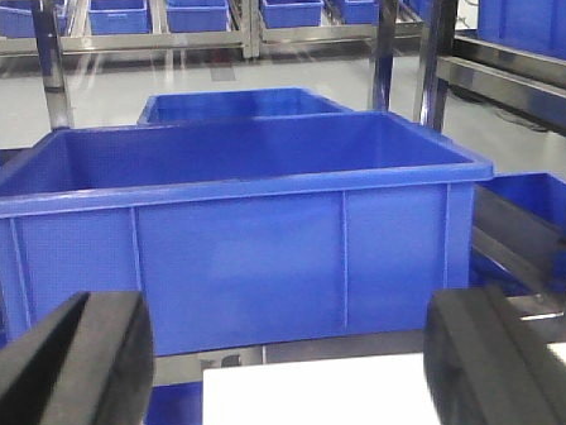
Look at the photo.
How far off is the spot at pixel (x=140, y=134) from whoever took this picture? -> Around 33.5 in.
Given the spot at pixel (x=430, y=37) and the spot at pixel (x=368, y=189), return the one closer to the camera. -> Should be the spot at pixel (x=368, y=189).
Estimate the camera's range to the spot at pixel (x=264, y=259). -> 22.9 in.
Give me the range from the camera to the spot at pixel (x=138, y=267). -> About 22.1 in from the camera.
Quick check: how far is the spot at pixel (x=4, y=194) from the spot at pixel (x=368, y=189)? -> I'd say 13.3 in.
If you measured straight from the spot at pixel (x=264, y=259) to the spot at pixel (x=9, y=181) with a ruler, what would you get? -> Somewhere around 10.1 in.
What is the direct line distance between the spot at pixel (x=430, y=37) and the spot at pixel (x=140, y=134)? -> It comes to 25.1 in.
